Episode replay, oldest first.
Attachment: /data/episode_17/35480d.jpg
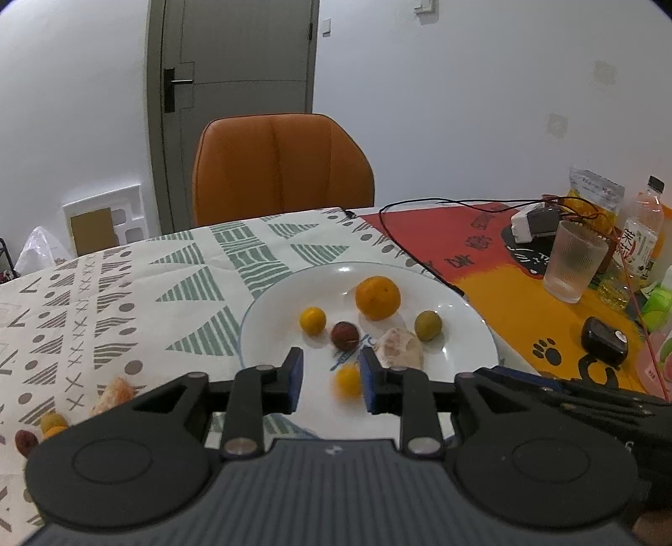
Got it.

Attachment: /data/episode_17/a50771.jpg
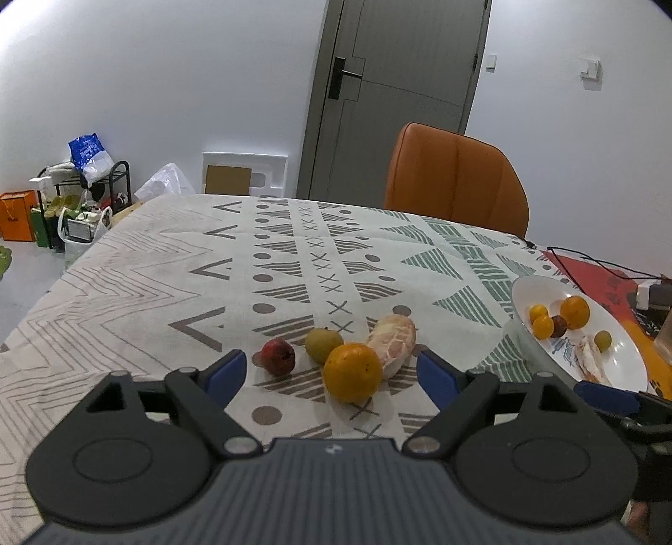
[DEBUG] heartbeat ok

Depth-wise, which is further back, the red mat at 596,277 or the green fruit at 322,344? the red mat
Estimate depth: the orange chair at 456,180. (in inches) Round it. 30 in
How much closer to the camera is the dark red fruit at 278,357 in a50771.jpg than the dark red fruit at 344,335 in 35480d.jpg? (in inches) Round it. 2 in
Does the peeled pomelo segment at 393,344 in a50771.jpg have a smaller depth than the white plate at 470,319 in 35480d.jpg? yes
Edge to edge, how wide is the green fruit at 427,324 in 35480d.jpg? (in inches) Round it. 1 in
